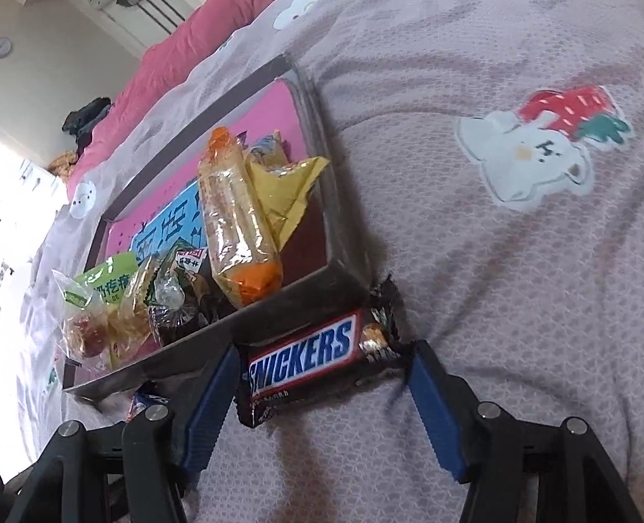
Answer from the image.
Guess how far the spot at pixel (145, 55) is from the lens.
113 centimetres
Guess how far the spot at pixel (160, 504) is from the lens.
4 centimetres
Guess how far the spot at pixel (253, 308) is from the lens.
12 centimetres
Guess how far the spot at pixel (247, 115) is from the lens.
27 centimetres
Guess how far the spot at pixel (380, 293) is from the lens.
12 centimetres
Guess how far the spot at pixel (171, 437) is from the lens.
7 centimetres
